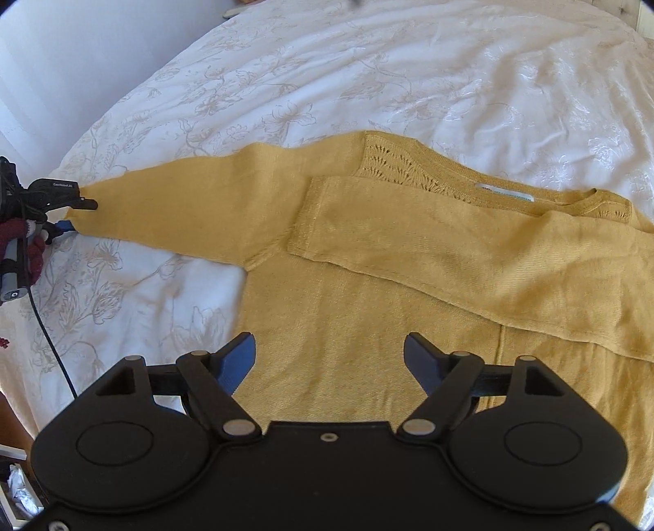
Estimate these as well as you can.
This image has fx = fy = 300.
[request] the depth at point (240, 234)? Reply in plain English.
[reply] The depth of point (240, 234) is 27.6 centimetres.
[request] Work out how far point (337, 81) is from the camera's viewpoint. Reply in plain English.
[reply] Seen from the camera, point (337, 81) lies at a depth of 36.3 centimetres.
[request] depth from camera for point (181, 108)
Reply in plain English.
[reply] Seen from the camera, point (181, 108) lies at a depth of 42.1 centimetres.
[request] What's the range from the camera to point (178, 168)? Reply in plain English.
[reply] In camera coordinates, point (178, 168) has a depth of 33.8 centimetres.
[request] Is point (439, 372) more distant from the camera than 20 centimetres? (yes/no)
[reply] no
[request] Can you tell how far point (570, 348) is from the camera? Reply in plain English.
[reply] The range from the camera to point (570, 348) is 17.2 centimetres.
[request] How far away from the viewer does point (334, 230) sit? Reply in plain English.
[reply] Point (334, 230) is at a depth of 25.6 centimetres.
